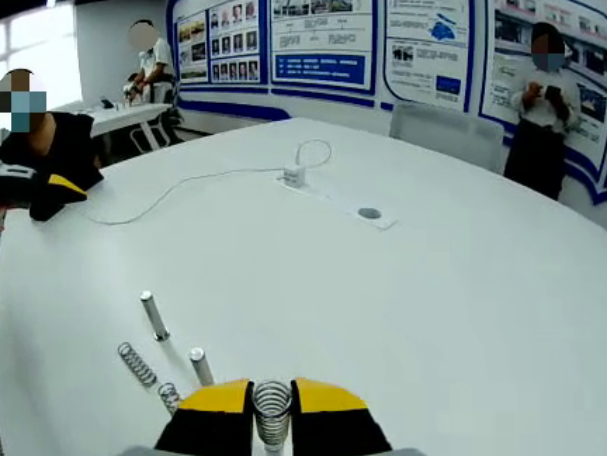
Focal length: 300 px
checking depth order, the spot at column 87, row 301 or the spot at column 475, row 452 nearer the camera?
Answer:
the spot at column 475, row 452
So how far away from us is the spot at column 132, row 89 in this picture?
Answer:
231 centimetres
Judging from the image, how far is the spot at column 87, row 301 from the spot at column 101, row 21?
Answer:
486 centimetres
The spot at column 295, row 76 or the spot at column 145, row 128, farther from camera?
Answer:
the spot at column 295, row 76
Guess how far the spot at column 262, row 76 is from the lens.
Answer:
284 centimetres
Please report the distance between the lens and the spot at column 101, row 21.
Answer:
282 centimetres
